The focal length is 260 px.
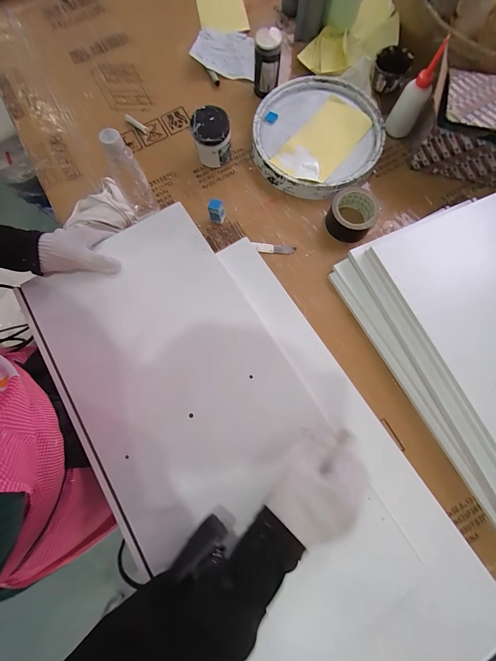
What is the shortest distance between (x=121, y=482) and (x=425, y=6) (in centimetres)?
95.4

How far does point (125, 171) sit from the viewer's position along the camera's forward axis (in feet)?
1.500

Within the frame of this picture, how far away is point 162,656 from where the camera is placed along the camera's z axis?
215 millimetres

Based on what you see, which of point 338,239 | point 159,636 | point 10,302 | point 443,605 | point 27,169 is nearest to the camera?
point 159,636

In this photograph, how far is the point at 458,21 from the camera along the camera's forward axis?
0.486 metres

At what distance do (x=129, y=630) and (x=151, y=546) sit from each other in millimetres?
84

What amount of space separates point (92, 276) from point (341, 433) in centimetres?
42.3

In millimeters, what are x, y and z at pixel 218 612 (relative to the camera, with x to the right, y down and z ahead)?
(-26, 252, 233)

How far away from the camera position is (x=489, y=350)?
547 mm

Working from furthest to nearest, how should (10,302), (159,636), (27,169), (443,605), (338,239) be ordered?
(27,169), (10,302), (338,239), (443,605), (159,636)

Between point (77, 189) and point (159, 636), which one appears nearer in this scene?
point (159, 636)

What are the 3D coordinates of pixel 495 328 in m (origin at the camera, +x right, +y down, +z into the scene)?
(0.508, -0.004, 0.536)

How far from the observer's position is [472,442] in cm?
45.6

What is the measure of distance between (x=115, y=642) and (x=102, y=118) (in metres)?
0.937

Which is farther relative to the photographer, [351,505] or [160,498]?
[160,498]

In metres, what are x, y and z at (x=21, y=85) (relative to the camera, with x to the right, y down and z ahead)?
(-0.596, -0.643, 0.687)

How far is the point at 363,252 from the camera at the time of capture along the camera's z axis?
0.502 m

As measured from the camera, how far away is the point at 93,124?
65.8 cm

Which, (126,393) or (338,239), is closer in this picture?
(126,393)

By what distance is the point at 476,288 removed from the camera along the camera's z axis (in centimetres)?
54.2

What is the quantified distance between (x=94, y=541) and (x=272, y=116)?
854mm

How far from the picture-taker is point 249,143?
0.605 metres

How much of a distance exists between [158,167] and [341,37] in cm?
51.4
